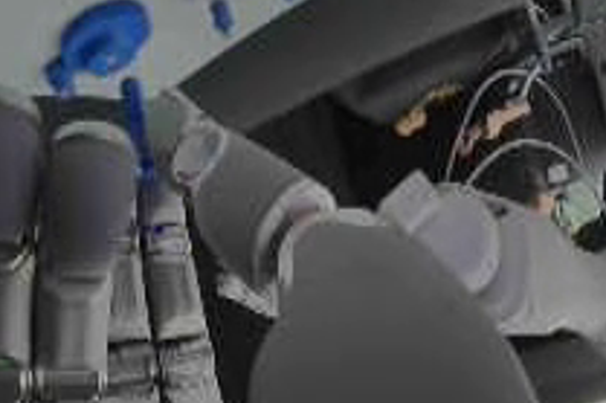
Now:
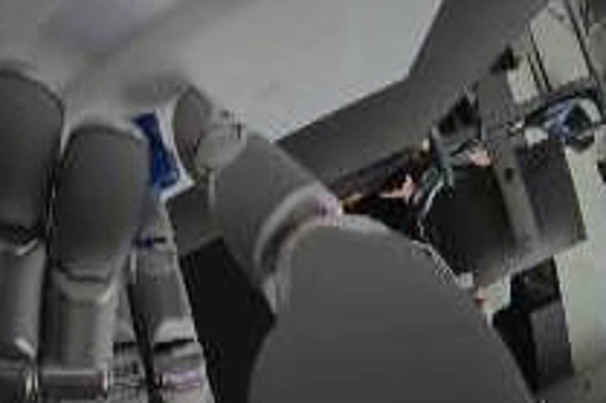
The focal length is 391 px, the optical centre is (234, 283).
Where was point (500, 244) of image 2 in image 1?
[595, 135]
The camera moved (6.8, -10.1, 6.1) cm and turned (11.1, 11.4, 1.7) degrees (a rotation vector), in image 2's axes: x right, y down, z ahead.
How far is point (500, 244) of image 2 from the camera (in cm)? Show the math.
Match in image 1: (595, 135)
Lens distortion: too large to triangulate
Depth ≈ 108.9 cm
